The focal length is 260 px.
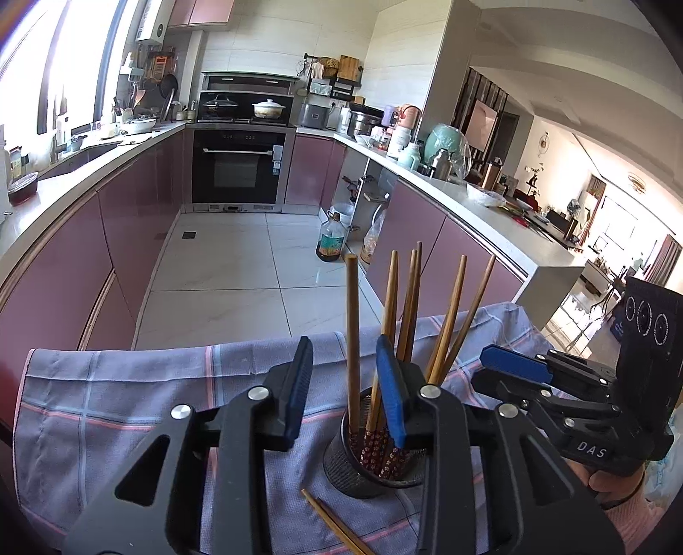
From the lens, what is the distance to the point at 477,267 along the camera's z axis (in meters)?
0.810

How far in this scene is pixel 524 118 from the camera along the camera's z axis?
3055 mm

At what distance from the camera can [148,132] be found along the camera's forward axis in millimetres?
1074

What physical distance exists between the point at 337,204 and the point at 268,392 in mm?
2022

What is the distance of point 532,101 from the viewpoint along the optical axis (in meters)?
2.641

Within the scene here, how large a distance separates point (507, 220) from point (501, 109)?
3504 millimetres

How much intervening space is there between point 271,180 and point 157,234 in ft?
3.569

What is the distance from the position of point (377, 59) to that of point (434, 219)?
1993 mm

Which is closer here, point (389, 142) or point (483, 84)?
point (389, 142)

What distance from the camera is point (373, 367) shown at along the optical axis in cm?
32.1

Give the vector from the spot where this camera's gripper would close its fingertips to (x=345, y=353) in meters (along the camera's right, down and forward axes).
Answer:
(0.003, 0.065, 0.198)

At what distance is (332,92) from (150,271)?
7.393 feet

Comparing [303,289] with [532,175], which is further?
[532,175]

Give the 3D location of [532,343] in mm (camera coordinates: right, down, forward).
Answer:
(391, 140, 429)

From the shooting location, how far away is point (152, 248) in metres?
1.224

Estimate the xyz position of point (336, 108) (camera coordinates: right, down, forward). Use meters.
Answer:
(-0.068, -1.667, 2.239)

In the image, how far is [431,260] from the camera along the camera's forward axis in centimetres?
104.1

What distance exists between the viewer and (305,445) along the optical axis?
22.3 centimetres

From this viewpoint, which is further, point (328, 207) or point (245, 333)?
point (328, 207)

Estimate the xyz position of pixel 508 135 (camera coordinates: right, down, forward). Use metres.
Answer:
(2.694, -2.290, 3.205)

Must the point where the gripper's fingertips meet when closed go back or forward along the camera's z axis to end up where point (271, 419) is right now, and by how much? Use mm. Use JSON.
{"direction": "back", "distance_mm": 62}

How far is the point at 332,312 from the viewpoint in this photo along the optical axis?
145.8cm

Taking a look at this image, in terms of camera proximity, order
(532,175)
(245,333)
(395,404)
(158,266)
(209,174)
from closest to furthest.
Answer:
(395,404) < (245,333) < (158,266) < (209,174) < (532,175)

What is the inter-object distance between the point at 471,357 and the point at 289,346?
28.0cm

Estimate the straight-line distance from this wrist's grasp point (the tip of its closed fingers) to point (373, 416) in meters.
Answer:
0.090

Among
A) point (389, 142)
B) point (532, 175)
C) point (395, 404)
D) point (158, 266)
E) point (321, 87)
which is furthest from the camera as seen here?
point (532, 175)

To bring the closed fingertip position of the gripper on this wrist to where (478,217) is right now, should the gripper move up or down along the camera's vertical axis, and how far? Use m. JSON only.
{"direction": "up", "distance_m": 0.230}
